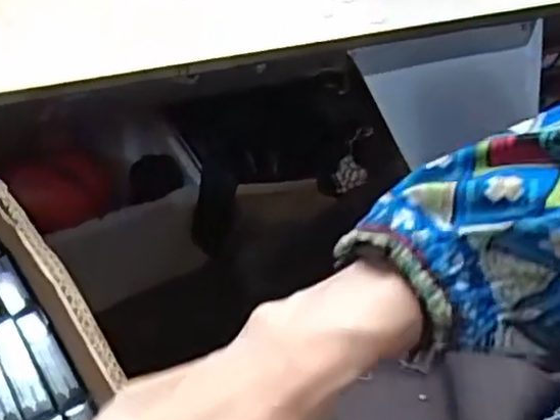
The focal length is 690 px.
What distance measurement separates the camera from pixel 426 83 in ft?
1.69

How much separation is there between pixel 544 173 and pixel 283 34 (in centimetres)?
28.6

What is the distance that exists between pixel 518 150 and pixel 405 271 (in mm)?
77

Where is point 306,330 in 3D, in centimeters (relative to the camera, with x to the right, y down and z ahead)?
(1.0, 4.9, 29.5)

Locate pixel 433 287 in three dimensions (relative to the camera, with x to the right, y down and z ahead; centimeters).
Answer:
(6.0, 3.0, 29.5)

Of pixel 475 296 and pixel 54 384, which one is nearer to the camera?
pixel 475 296

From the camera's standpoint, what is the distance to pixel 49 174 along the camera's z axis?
2.775 feet

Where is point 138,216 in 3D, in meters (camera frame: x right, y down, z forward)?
(-0.170, 0.008, 0.817)

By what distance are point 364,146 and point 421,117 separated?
32.8cm

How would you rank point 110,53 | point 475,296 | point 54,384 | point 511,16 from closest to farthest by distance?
1. point 475,296
2. point 54,384
3. point 511,16
4. point 110,53

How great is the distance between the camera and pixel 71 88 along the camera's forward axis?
42.5 cm

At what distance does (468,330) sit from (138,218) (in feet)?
1.88

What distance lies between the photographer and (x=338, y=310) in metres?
0.30

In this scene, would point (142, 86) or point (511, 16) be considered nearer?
point (142, 86)

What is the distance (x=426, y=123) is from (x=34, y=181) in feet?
1.72

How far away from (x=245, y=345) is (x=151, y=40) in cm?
34.9

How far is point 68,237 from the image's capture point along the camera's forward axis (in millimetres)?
782

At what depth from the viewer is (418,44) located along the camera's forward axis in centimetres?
49.7

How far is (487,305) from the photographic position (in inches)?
11.84

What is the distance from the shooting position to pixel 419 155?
1.807 ft

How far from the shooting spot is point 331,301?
0.990 ft

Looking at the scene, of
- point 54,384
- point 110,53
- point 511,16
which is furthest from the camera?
point 110,53

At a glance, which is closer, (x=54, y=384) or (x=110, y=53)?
(x=54, y=384)
